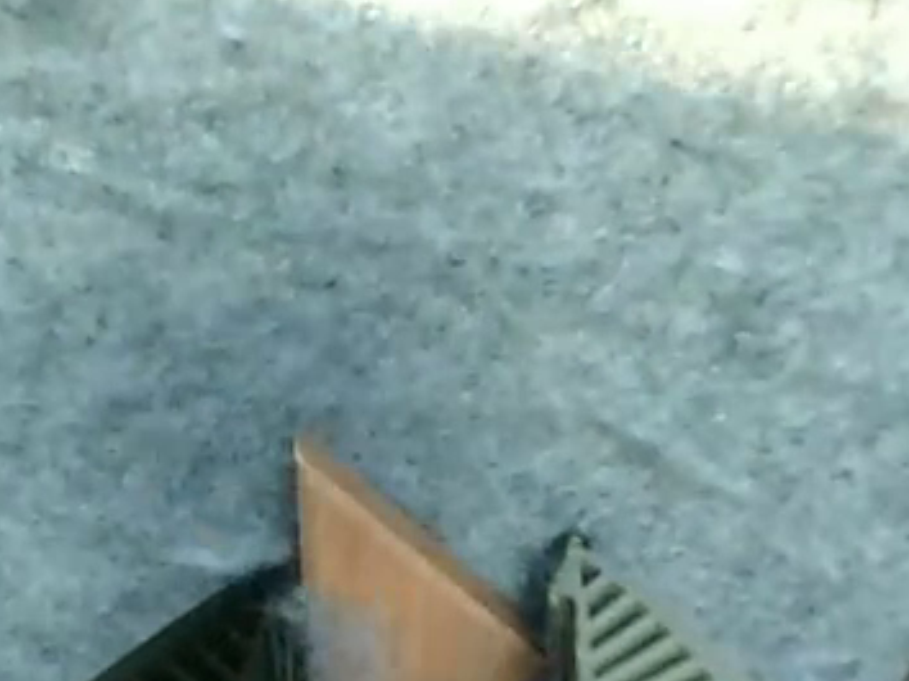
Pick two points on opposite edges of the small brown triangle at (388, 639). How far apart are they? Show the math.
Actual size ≈ 2.1 cm
Opposite edges: (306, 644), (521, 632)
Size in the image = √((521 − 306)² + (644 − 632)²) = 215 px
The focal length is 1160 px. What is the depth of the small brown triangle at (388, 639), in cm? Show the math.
Depth = focal length × actual size ÷ size in the image = 1160 × 2.1 ÷ 215 = 11.3 cm
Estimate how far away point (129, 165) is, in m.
0.10
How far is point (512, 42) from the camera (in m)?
0.10
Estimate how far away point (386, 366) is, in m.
0.11
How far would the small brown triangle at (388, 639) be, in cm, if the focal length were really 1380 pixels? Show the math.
Depth = focal length × actual size ÷ size in the image = 1380 × 2.1 ÷ 215 = 13.5 cm
